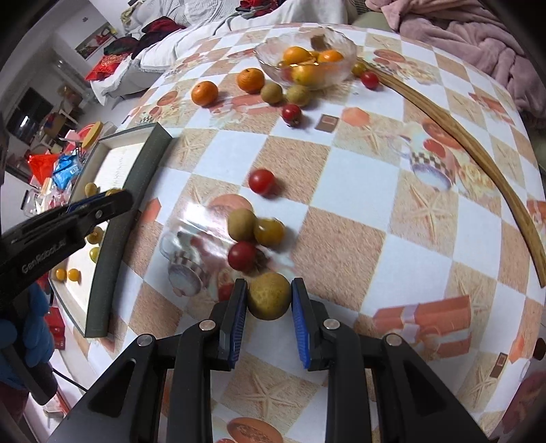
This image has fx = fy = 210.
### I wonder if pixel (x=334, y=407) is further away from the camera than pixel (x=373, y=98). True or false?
false

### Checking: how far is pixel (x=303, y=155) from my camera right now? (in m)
0.181 m

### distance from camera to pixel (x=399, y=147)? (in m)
0.157 m

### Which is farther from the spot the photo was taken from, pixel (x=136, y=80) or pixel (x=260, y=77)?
pixel (x=136, y=80)

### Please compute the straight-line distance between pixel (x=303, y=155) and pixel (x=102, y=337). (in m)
0.332 m

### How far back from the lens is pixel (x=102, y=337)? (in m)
0.190 m

